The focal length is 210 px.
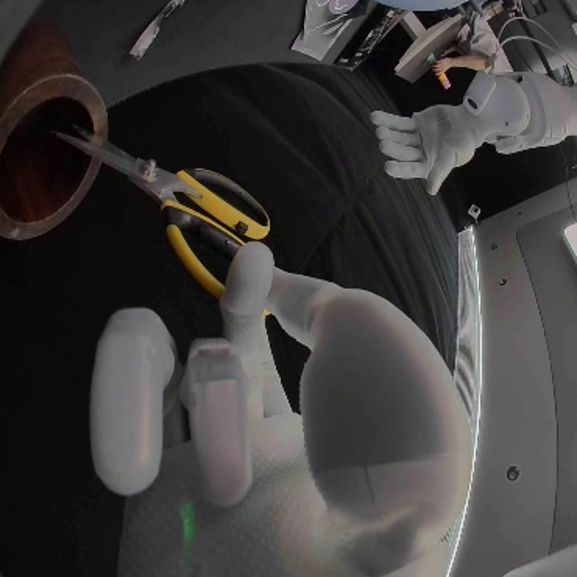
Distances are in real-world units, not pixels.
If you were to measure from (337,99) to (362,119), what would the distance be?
237 mm

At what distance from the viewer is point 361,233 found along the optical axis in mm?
908

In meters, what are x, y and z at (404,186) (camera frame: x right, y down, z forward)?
(0.856, -0.637, 1.372)

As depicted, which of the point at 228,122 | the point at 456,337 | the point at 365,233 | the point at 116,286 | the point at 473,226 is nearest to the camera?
the point at 116,286

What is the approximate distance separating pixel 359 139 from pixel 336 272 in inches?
31.96

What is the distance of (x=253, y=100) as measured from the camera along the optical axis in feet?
2.372

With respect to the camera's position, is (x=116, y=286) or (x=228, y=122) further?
(x=228, y=122)

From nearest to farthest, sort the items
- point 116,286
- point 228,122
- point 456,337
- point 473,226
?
point 116,286, point 228,122, point 456,337, point 473,226

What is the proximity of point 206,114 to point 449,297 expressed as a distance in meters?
1.990

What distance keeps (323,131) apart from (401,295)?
0.778m

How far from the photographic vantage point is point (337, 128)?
3.337 ft

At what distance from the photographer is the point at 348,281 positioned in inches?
31.12

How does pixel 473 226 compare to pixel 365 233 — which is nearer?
pixel 365 233

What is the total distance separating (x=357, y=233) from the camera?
89.5 cm

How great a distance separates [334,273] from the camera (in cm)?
75.9

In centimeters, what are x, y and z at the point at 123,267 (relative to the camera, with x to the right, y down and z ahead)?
(-34.8, -4.5, 36.8)

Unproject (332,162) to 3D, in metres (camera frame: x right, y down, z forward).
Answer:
(0.200, -0.473, 0.909)

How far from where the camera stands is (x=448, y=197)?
2.199m

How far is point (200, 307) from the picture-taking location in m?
0.440

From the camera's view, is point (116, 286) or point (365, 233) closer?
point (116, 286)

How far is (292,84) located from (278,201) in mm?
644

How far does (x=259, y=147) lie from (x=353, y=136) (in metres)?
0.704

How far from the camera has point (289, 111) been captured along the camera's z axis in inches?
32.63
